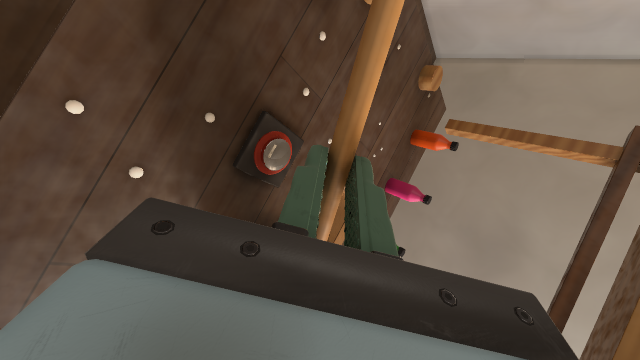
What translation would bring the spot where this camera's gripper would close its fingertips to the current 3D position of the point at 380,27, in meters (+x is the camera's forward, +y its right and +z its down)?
(-0.034, 0.018, -0.064)

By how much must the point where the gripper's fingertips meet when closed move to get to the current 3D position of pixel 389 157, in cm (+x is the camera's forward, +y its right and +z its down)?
(72.4, 23.6, -7.1)

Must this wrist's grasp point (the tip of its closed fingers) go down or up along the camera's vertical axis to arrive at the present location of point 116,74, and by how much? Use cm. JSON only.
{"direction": "up", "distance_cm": 12.4}

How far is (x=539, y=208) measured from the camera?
1.597 meters

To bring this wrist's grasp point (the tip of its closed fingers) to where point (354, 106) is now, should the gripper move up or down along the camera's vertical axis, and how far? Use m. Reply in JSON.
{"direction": "up", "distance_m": 0.029}

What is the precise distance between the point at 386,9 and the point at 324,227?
118mm

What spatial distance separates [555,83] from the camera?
1.789m

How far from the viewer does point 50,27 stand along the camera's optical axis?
733 mm

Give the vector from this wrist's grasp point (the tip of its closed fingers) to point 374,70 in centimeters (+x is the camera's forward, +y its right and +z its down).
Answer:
(-2.8, 1.7, -4.6)

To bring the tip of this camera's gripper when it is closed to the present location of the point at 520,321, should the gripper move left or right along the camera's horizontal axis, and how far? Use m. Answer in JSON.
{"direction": "right", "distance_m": 0.039}

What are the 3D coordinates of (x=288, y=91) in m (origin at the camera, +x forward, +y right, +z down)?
(0.497, -0.063, -0.178)

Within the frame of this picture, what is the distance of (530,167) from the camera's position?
66.86 inches

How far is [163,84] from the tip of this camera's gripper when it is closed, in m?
0.330

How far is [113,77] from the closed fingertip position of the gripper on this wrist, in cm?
33.7

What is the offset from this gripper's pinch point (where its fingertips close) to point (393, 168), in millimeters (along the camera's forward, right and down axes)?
(774, 265, -34)

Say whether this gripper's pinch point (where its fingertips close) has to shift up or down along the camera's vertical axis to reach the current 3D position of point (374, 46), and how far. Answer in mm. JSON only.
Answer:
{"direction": "up", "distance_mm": 56}

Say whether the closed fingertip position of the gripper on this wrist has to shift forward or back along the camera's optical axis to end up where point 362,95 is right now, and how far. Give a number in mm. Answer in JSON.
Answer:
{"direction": "back", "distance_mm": 24}

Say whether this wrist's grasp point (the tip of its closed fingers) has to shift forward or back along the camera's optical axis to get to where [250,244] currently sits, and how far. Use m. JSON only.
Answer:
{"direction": "back", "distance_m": 0.093}
